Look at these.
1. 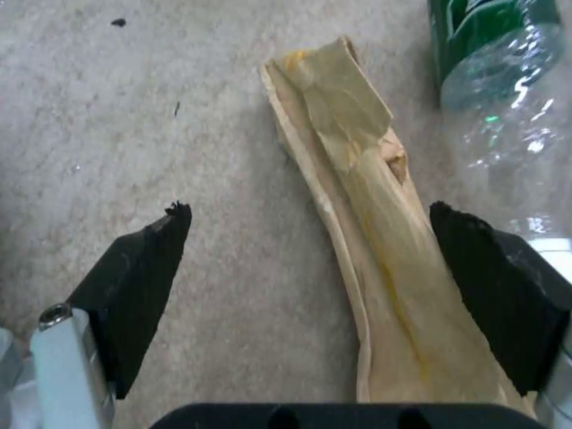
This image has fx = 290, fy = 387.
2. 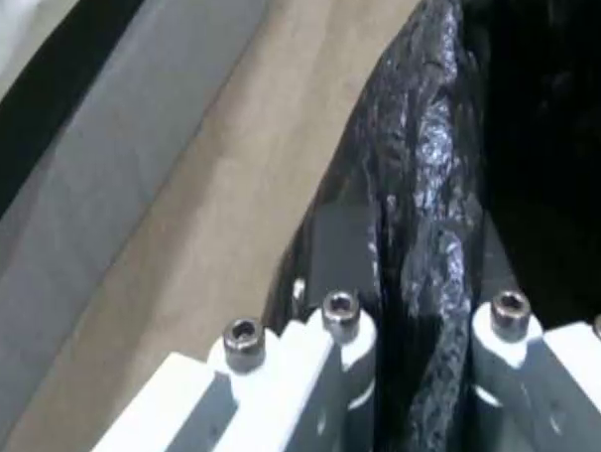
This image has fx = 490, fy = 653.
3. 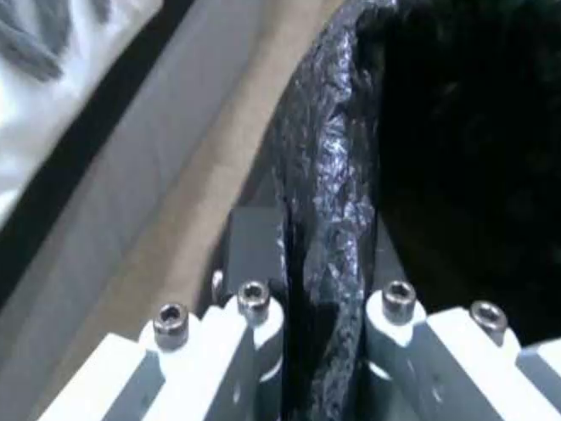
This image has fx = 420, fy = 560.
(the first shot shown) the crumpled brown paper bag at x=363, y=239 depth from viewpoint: 140 millimeters.
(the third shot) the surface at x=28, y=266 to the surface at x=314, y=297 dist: 478 millimeters.
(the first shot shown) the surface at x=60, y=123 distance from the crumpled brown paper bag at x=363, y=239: 223 millimeters.
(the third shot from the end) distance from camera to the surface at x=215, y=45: 224 millimeters.
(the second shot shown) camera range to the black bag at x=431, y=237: 100 millimeters.
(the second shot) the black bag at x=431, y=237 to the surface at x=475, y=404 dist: 26 millimeters.
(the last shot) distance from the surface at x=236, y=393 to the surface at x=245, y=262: 27 millimeters.
